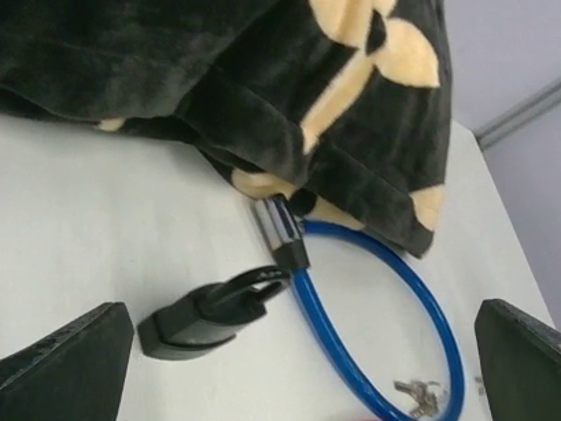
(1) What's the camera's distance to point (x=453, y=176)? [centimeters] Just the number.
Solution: 80
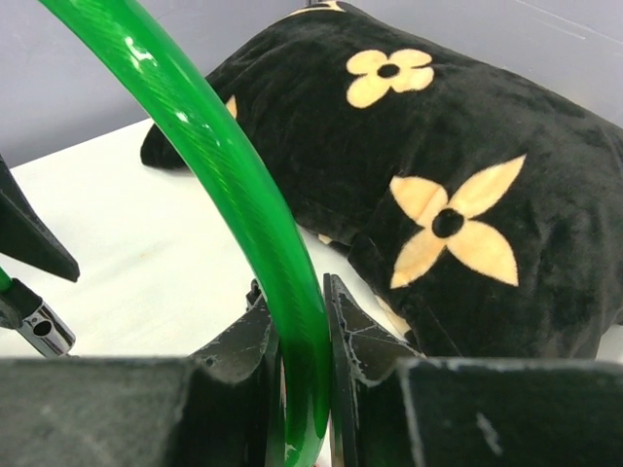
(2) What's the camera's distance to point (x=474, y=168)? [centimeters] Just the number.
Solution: 41
